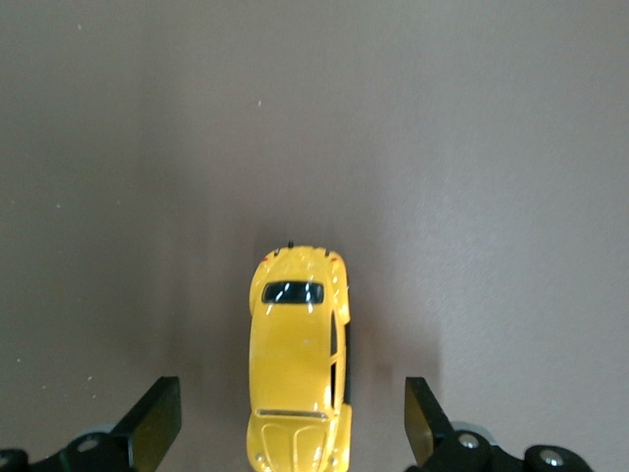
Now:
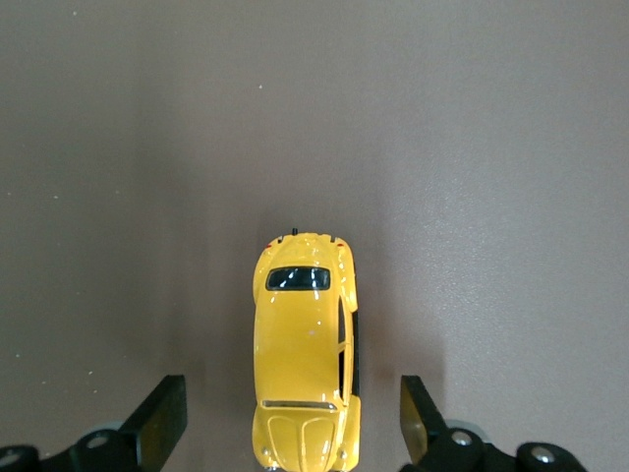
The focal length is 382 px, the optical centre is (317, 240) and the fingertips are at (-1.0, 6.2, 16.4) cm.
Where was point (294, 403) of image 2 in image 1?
[287, 412]
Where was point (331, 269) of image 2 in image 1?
[325, 284]
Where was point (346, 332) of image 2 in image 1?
[338, 345]
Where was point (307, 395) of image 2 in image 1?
[299, 405]
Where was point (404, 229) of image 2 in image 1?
[399, 238]
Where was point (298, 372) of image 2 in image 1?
[291, 383]
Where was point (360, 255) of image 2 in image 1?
[355, 265]
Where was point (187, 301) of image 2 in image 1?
[185, 307]
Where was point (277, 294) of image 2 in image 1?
[272, 307]
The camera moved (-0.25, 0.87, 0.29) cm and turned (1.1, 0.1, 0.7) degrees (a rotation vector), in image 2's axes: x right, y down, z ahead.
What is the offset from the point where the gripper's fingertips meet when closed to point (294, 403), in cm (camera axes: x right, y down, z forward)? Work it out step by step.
Match in image 1: (287, 412)
Lens distortion: small
Without the rotation = (287, 412) rotated by (-1.1, -0.1, -0.7) degrees = (288, 421)
Disparity in y = 421 - 403 = 18 px
Pixels from centre = 421 - 240 = 181 px
Depth = (focal length · move down - pixels from centre · move ahead) / disparity = (382 · 0.87 - 181 · 0.29) / 18 = (332.34 - 52.49) / 18 = 279.85 / 18 = 15.5 cm
Right of the camera = (x - centre x) · depth / focal length = (294 - 317) · 15.5 / 382 = -0.9 cm
Down from the camera = (y - centre y) · depth / focal length = (403 - 240) · 15.5 / 382 = 6.6 cm
From the fingertips = (right, down, depth) - fingertips = (-0.9, 6.6, 15.5) - (-1.0, 6.2, 16.4) = (0.1, 0.4, -0.9) cm
Is that point where the fingertips would close? yes
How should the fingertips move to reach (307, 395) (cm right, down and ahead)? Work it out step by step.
Match in image 1: (299, 405)
Lens distortion: small
Without the rotation = (299, 405) rotated by (-1.1, -0.1, -0.7) degrees = (300, 414)
Disparity in y = 414 - 395 = 19 px
Pixels from centre = 414 - 240 = 174 px
Depth = (focal length · move down - pixels from centre · move ahead) / disparity = (382 · 0.87 - 174 · 0.29) / 19 = (332.34 - 50.46) / 19 = 281.88 / 19 = 14.8 cm
Right of the camera = (x - centre x) · depth / focal length = (307 - 317) · 14.8 / 382 = -0.4 cm
Down from the camera = (y - centre y) · depth / focal length = (395 - 240) · 14.8 / 382 = 6.0 cm
From the fingertips = (right, down, depth) - fingertips = (-0.4, 6.0, 14.8) - (-1.0, 6.2, 16.4) = (0.6, -0.2, -1.6) cm
Is that point where the fingertips would close? yes
